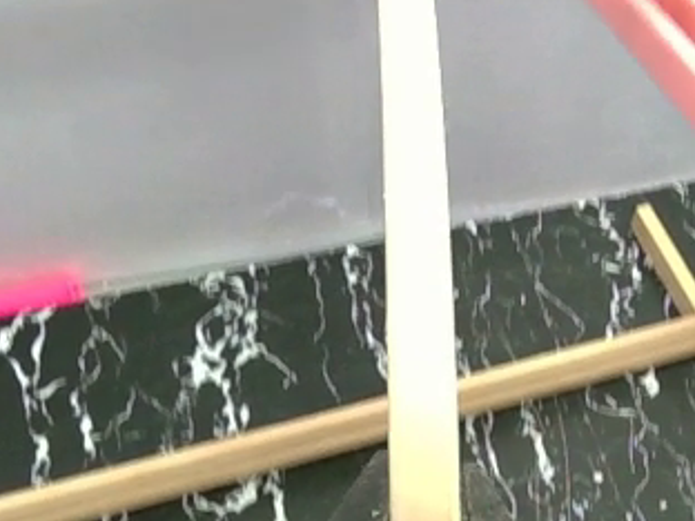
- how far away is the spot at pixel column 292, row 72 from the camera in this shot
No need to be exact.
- 649 mm, roughly.
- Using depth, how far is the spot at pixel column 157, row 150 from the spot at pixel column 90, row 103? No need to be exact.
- Estimated: 59 mm.
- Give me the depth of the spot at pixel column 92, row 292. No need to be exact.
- About 741 mm from the camera.
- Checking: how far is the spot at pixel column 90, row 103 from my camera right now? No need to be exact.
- It's 641 mm away.
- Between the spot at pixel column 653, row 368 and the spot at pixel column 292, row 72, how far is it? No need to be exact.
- roughly 347 mm
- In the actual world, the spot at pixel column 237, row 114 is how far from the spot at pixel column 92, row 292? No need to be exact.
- Somewhere around 199 mm.
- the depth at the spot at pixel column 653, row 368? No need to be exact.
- Looks like 649 mm.
